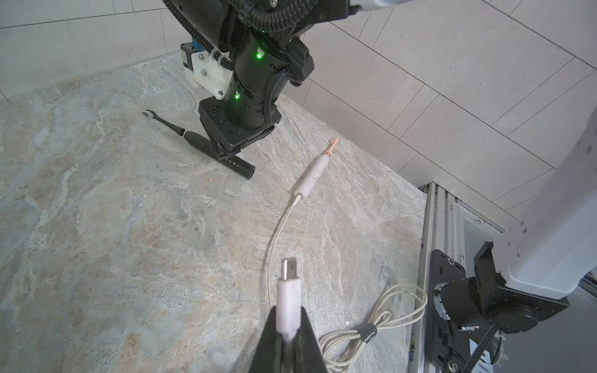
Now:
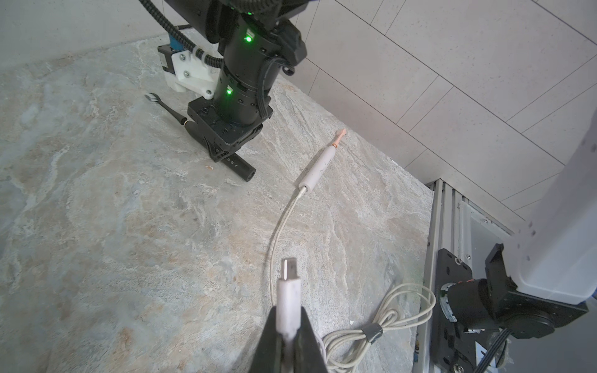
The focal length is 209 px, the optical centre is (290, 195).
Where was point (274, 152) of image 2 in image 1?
[270, 162]
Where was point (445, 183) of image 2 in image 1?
[438, 185]
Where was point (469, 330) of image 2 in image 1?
[463, 328]
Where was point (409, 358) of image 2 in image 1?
[404, 357]
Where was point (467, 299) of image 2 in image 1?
[458, 297]
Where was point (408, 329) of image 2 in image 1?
[402, 329]
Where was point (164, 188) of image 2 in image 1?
[167, 201]
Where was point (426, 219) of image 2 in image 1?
[419, 221]
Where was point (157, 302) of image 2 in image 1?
[162, 308]
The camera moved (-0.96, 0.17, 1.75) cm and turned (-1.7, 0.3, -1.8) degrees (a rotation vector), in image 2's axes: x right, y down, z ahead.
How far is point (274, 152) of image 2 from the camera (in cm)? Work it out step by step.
In image 1: (270, 162)
Lens distortion: small
With the camera's turn undone = (270, 162) rotated by (1.7, -0.3, 1.8) degrees = (270, 155)
Shift in x = 270 − 274 = -4 px, too small to triangulate
Depth ≈ 38.8 cm
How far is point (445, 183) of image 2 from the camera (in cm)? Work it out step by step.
In image 1: (438, 185)
Lens distortion: small
With the camera's turn undone = (438, 185) rotated by (1.7, -0.3, 1.8) degrees = (437, 183)
Shift in x = 437 − 445 = -8 px, too small to triangulate
Depth ≈ 53.4 cm
